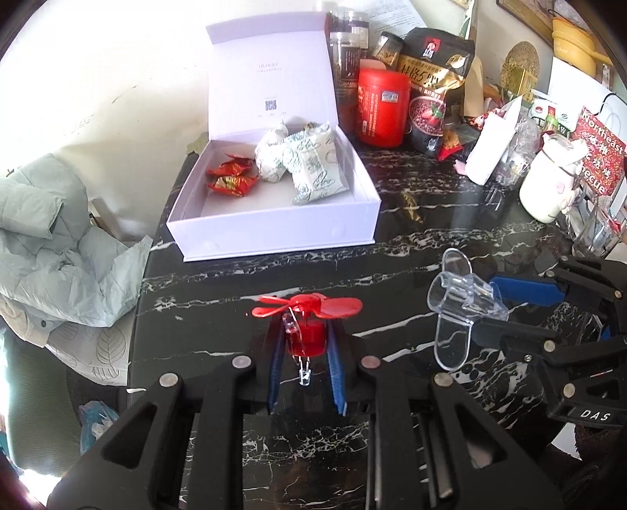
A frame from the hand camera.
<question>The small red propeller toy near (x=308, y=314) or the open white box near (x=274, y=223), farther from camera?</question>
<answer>The open white box.</answer>
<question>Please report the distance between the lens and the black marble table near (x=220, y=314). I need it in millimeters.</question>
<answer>219 millimeters.</answer>
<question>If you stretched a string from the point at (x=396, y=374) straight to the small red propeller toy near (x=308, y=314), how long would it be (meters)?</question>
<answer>0.05 meters.</answer>
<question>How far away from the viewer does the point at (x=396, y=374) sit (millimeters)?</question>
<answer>70 millimeters.</answer>
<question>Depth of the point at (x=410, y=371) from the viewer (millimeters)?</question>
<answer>174 millimeters.</answer>
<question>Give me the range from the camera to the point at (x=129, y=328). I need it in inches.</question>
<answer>19 inches.</answer>
